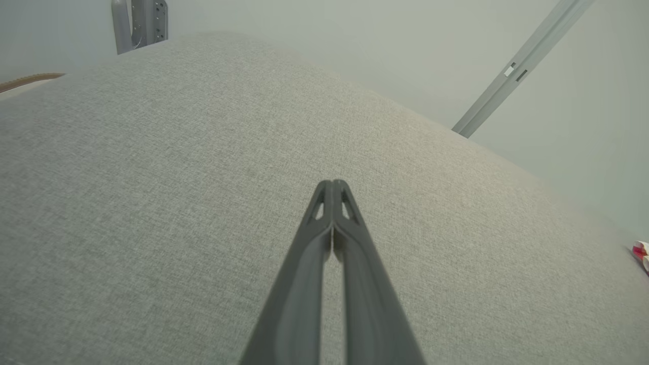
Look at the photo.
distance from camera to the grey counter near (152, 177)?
about 6.7 inches
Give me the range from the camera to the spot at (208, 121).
about 8.8 inches
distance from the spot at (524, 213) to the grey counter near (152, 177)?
about 16.3 inches
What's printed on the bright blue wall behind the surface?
The wall isn't bright blue, it's a pale whitish grey with no visible print.
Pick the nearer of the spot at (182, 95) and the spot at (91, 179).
the spot at (91, 179)
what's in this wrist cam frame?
A two-finger gripper over a mostly bare grey textured surface, with a pale wall behind it, some metal hardware at the top and a bit of something red at the right edge.
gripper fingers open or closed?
closed, tips together
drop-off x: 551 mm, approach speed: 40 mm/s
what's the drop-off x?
551 mm
